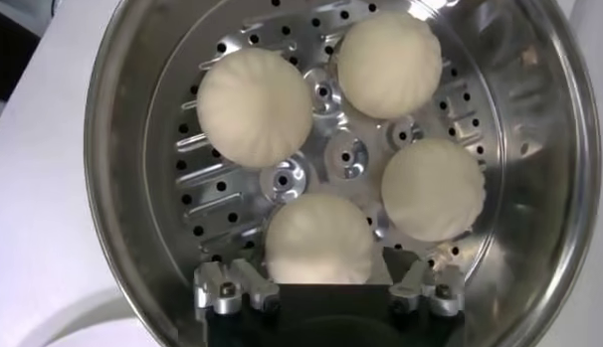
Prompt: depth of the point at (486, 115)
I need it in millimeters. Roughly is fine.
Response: 253 millimetres

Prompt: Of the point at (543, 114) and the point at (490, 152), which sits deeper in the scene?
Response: the point at (490, 152)

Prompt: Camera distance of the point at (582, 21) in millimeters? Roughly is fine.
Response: 464 millimetres

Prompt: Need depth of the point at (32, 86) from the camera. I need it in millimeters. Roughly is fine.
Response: 338 millimetres

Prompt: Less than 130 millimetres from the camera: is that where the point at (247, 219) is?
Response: no

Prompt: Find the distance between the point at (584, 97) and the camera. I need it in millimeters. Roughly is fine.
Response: 194 millimetres

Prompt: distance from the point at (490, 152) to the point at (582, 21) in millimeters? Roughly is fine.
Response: 396 millimetres

